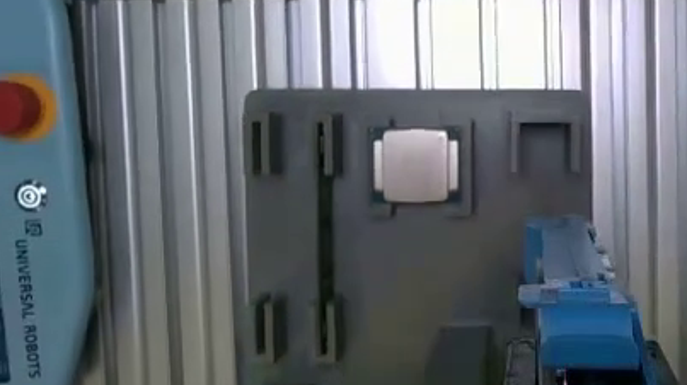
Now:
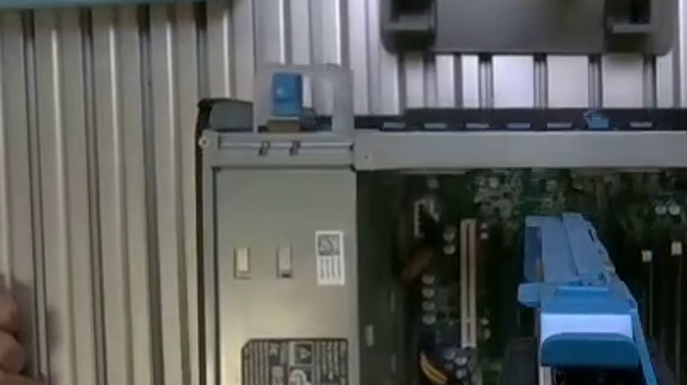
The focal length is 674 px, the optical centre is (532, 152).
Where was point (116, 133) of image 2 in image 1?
out of view
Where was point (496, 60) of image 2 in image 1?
out of view
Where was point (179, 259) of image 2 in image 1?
out of view
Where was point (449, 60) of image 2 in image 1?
out of view
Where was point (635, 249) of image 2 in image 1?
out of view
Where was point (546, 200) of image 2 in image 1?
out of view
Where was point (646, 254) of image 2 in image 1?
out of view
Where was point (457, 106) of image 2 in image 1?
out of view
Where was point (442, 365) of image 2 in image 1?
out of view
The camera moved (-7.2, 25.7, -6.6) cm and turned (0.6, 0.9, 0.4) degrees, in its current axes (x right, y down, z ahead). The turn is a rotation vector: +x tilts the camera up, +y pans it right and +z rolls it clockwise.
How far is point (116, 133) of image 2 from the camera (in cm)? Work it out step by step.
Same point in image 1: out of view, so can't triangulate
Depth: about 47.8 cm
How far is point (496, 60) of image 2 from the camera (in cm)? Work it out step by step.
Same point in image 1: out of view, so can't triangulate
Depth: about 47.7 cm
